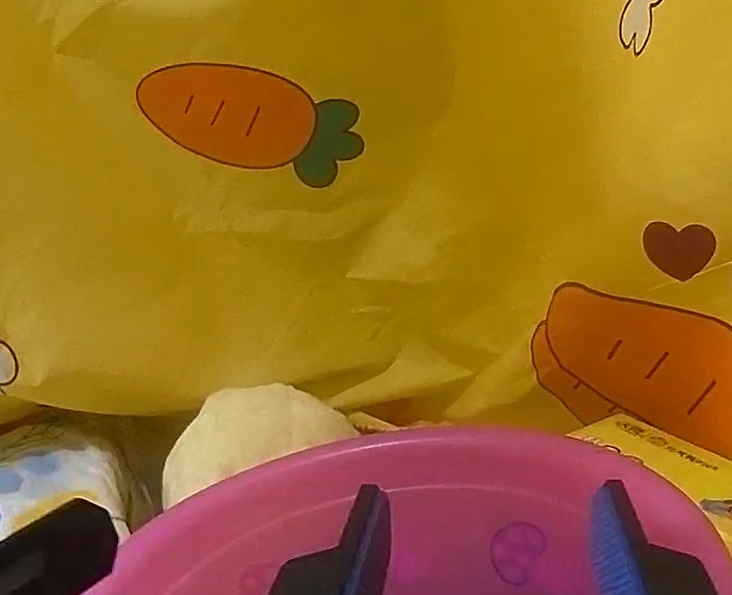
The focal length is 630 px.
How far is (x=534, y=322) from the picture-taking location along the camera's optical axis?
40.4 centimetres

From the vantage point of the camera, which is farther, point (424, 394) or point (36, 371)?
point (424, 394)

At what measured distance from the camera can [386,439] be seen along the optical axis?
29.8 centimetres

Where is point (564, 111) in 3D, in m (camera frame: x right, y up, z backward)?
(0.113, 0.111, -0.350)

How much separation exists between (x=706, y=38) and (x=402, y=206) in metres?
0.283

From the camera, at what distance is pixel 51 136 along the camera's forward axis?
421 mm

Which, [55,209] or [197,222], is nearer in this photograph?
[55,209]

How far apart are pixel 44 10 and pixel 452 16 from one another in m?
0.310

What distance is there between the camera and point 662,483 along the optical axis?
206 mm

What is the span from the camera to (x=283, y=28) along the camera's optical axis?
1.398 ft

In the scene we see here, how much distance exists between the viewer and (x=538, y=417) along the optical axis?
0.426m

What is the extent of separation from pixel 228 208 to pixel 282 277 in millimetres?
70

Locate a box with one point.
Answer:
(707, 491)

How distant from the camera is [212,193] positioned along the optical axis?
0.473 m

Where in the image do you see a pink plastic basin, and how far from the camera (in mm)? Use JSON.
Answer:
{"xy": [245, 563], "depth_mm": 279}

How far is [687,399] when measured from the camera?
0.333m

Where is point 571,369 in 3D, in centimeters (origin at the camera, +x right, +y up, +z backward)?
(12.5, -4.4, -37.3)

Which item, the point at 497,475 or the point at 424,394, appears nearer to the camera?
the point at 497,475

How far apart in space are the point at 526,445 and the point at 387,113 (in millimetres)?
283
